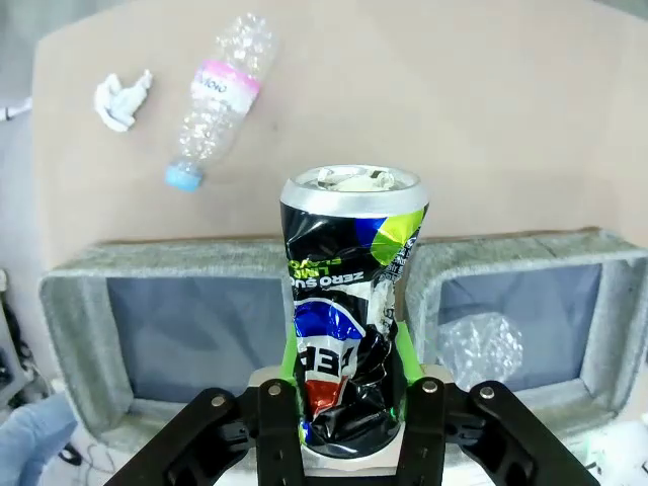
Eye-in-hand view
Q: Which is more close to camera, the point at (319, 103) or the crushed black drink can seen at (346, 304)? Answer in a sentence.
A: Looking at the point at (319, 103) and the crushed black drink can seen at (346, 304), the camera sits closer to the crushed black drink can seen at (346, 304).
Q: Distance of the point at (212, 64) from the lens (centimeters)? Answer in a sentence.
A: The point at (212, 64) appears at a camera distance of 27.3 cm.
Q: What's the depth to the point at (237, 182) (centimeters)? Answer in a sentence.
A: Relative to the camera, the point at (237, 182) sits at a depth of 34.4 cm.
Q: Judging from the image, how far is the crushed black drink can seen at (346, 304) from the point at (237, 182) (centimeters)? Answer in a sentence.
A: A string stretched from the crushed black drink can seen at (346, 304) to the point at (237, 182) would measure 26.4 cm.
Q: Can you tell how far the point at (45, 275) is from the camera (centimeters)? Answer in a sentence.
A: The range from the camera to the point at (45, 275) is 27.5 cm.
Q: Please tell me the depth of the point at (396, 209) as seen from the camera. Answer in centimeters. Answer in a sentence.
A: From the viewpoint of this photo, the point at (396, 209) is 9.9 cm away.
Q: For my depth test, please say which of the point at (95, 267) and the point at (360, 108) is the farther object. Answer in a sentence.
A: Checking the point at (95, 267) against the point at (360, 108), the farther from the camera turns out to be the point at (360, 108).
